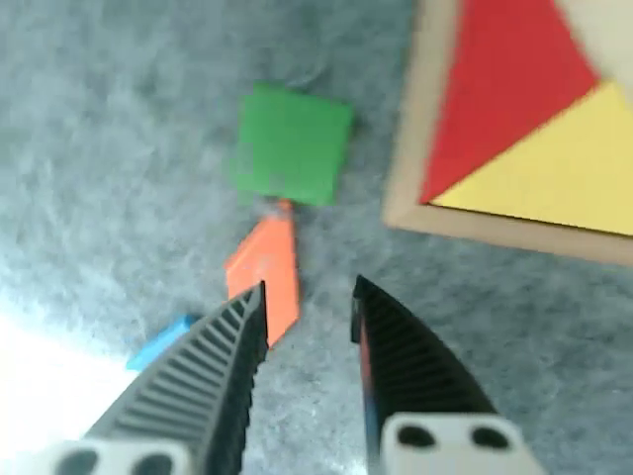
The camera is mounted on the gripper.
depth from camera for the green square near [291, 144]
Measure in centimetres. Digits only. 14.2
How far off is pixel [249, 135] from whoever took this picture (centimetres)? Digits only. 14.2
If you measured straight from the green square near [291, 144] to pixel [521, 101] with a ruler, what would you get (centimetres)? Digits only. 6.9
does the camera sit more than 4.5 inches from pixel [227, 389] No.
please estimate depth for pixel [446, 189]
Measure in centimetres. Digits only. 14.6
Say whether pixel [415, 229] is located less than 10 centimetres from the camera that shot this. No.
